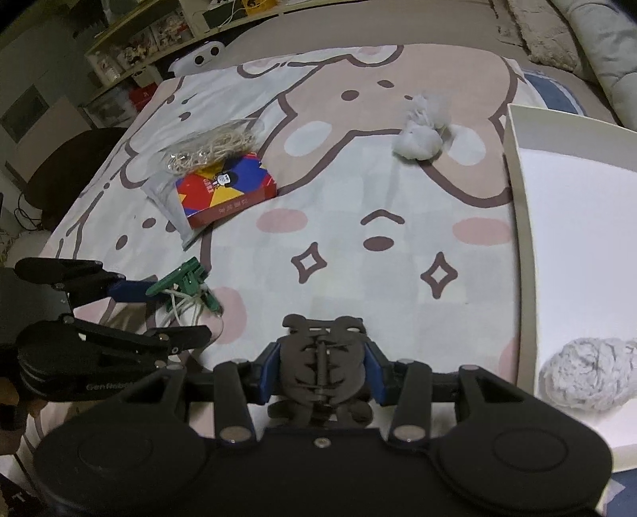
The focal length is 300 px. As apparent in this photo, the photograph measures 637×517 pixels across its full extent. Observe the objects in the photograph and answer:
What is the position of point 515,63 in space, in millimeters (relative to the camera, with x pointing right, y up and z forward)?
(309, 344, 311)

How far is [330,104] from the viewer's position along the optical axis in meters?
0.326

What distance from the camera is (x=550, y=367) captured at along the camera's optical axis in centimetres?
12.8

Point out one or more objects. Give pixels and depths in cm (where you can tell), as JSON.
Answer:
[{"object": "white cardboard tray", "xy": [522, 223], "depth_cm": 17.1}, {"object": "grey fluffy yarn ball", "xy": [589, 374]}]

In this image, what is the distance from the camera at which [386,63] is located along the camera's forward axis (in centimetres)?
35.1

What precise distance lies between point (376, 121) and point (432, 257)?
183mm

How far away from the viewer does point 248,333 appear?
0.211 meters

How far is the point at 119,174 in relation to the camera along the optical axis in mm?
361

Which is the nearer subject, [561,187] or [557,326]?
[557,326]

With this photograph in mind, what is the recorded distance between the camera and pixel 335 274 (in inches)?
8.75

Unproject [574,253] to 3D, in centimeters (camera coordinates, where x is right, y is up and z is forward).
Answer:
(19.2, 1.7, 16.8)

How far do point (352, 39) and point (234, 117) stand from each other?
13.38 inches

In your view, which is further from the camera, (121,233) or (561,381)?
(121,233)

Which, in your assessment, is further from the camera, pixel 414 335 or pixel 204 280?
pixel 204 280

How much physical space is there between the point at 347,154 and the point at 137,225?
0.254 metres

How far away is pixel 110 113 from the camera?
118.1 centimetres

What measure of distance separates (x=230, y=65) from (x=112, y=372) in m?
0.671

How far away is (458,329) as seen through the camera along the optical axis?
0.181m
